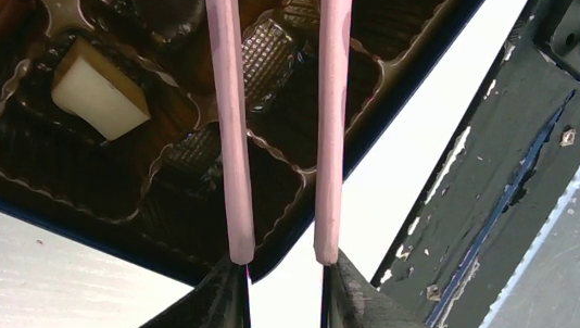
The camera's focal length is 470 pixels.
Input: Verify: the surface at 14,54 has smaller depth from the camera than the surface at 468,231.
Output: yes
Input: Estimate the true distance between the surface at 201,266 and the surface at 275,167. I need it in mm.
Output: approx. 39 mm
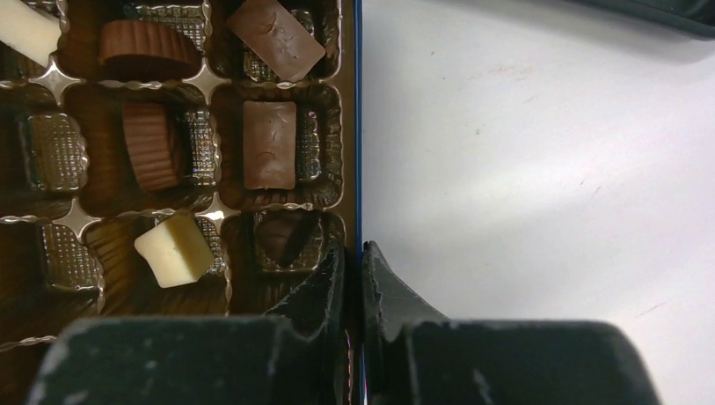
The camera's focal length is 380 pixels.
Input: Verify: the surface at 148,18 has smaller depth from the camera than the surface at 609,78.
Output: yes
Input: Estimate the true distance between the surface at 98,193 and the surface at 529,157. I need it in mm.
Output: approx. 194 mm
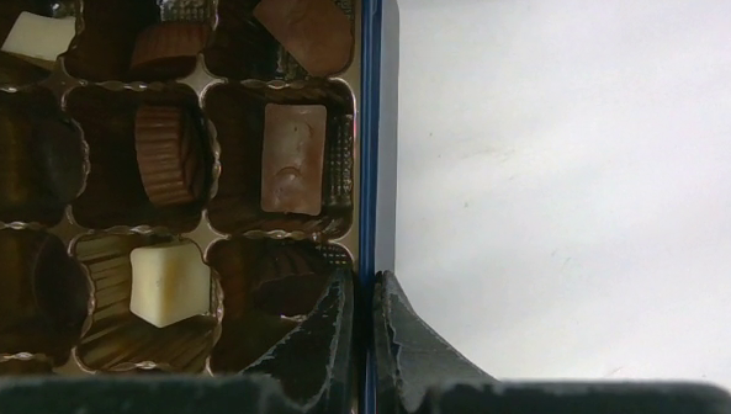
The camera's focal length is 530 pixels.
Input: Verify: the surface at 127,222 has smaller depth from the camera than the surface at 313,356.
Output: no
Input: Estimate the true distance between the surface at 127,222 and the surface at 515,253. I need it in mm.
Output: approx. 212 mm
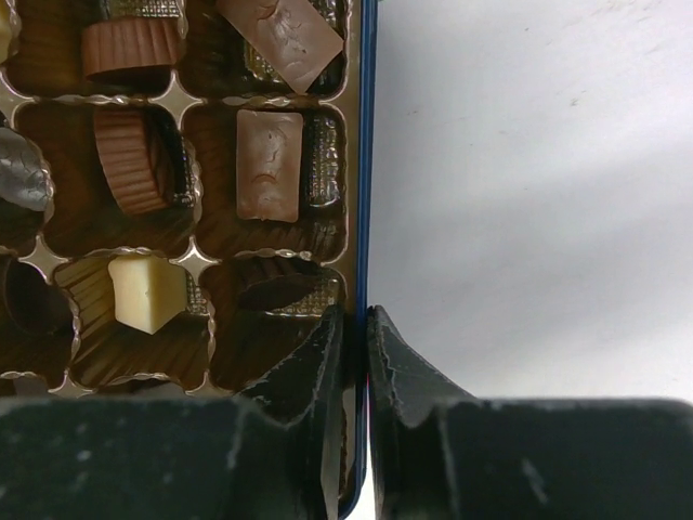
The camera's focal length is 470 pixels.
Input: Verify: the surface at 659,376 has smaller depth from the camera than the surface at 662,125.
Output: no
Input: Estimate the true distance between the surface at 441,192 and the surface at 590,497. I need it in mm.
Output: approx. 158 mm
